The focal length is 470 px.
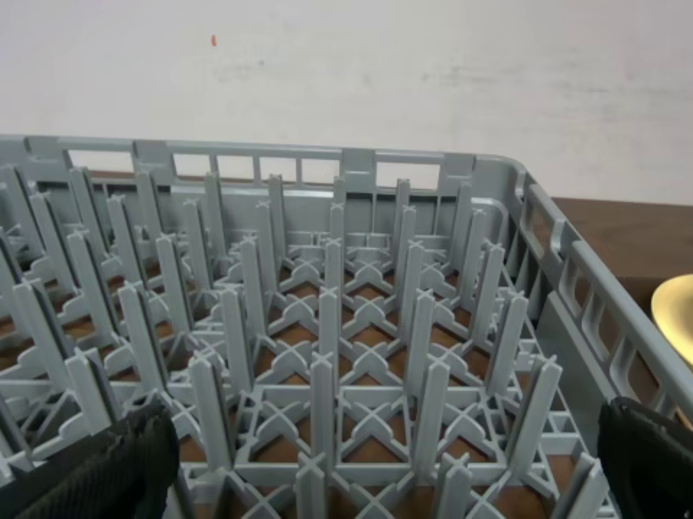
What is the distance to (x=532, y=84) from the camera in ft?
1.744

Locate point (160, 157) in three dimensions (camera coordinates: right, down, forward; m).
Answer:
(-0.153, -0.085, 0.402)

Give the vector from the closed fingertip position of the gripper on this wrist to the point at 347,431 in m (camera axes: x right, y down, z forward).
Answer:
(-0.006, 0.069, 0.185)

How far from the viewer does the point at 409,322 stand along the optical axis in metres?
0.339

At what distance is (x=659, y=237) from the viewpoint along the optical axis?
1.666 feet

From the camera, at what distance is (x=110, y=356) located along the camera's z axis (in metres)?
0.320

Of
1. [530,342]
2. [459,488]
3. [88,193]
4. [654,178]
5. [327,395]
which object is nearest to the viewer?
[459,488]

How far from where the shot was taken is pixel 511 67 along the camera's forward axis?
1.721ft

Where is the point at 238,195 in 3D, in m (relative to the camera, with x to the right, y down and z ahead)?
(-0.097, -0.059, 0.438)

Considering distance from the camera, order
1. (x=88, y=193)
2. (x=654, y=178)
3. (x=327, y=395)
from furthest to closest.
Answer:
1. (x=654, y=178)
2. (x=88, y=193)
3. (x=327, y=395)

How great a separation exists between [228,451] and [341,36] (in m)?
0.448

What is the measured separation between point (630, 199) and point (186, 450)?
1.957 ft

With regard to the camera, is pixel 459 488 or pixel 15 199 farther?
pixel 15 199

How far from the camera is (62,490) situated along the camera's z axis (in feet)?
0.218

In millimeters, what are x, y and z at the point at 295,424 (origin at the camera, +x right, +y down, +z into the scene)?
(-30, 99, 284)

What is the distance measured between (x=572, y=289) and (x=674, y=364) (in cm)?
10.3

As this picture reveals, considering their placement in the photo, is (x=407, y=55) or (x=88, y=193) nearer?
(x=88, y=193)

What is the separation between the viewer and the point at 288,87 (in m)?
0.558

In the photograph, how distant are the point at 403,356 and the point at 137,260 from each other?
0.218 meters

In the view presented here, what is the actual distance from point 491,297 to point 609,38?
377mm

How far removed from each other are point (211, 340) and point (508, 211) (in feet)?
0.916

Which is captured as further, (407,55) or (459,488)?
(407,55)

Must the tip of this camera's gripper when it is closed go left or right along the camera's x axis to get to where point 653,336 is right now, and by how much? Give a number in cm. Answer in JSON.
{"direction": "right", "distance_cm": 14.6}

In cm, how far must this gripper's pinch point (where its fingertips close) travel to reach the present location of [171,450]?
4.1

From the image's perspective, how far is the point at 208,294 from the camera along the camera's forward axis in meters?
0.389

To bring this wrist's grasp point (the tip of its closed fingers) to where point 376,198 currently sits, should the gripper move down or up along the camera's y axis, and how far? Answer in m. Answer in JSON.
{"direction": "up", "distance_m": 0.091}

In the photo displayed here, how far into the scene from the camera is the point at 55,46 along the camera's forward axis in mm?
554
